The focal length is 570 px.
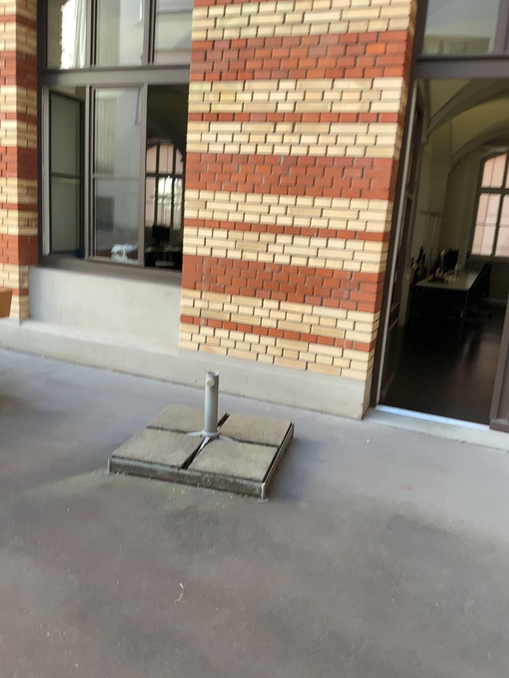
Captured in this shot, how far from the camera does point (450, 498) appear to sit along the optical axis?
2.99 metres

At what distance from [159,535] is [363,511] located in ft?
3.32

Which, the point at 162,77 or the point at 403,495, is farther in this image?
the point at 162,77

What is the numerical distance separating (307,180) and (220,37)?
1225 millimetres

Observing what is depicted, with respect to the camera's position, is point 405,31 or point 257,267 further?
point 257,267

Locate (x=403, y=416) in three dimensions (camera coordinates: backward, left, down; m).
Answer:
(-4.15, -1.08, 0.58)

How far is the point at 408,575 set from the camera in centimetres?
232

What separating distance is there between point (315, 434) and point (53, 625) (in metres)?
2.14

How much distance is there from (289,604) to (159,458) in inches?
47.2

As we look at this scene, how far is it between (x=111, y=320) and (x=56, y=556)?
115 inches

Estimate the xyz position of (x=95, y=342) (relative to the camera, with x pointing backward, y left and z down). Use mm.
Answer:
(-4988, 1413, 41)

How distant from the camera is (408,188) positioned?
4.07 metres

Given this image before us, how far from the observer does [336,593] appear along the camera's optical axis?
85.9 inches

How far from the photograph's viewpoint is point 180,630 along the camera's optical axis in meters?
1.94

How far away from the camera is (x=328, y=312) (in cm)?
407

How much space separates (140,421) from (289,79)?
2.56m

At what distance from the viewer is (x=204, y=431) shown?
11.1ft

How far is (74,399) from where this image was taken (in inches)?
160

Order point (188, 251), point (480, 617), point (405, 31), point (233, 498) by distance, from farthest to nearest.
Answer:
point (188, 251)
point (405, 31)
point (233, 498)
point (480, 617)

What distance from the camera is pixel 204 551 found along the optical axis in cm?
240

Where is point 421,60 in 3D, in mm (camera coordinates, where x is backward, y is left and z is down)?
(-3752, -1101, -1834)

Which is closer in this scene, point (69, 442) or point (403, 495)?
point (403, 495)

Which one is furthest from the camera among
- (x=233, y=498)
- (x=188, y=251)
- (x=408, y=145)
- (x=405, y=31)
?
(x=188, y=251)
